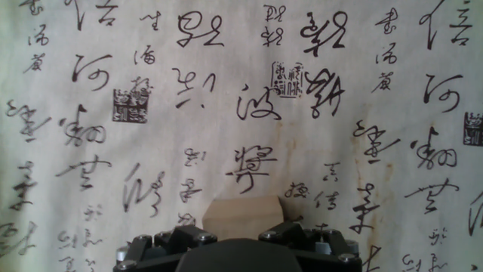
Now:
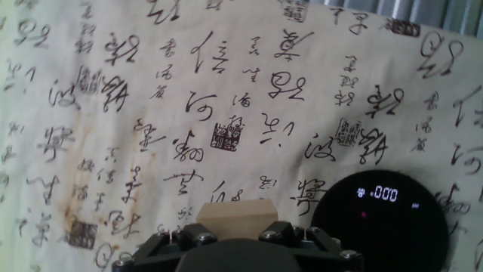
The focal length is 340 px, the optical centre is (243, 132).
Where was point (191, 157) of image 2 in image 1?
[440, 162]
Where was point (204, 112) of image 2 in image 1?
[449, 100]
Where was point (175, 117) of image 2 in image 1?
[410, 112]
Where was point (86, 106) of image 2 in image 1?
[287, 114]
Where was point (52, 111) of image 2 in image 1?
[243, 126]
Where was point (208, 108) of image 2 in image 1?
[453, 94]
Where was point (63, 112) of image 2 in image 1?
[257, 125]
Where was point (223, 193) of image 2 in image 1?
[482, 204]
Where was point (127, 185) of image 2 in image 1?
[357, 209]
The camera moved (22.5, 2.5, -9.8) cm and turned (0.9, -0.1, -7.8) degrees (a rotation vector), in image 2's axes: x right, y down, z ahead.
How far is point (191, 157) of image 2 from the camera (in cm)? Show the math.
Same point in image 1: (440, 162)
Lens distortion: small
With the camera's turn undone = (440, 162) rotated by (-0.9, 0.1, 7.8) degrees = (435, 194)
Disparity in x = 435 − 191 = 244 px
Pixels from centre = 435 − 243 = 192 px
Depth = (focal length × move right − pixels from centre × move ahead) ÷ disparity = (340 × 22.5 − 192 × (-9.8)) ÷ 244 = (7650 − (-1881.6)) ÷ 244 = 9531.6 ÷ 244 = 39.1 cm
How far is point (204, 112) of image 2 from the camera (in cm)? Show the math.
Same point in image 1: (449, 100)
Lens distortion: small
With the camera's turn undone = (449, 100) rotated by (-0.9, 0.1, 7.8) degrees = (452, 134)
Disparity in x = 452 − 204 = 248 px
Pixels from centre = 452 − 243 = 209 px
Depth = (focal length × move right − pixels from centre × move ahead) ÷ disparity = (340 × 22.5 − 209 × (-9.8)) ÷ 248 = (7650 − (-2048.2)) ÷ 248 = 9698.2 ÷ 248 = 39.1 cm
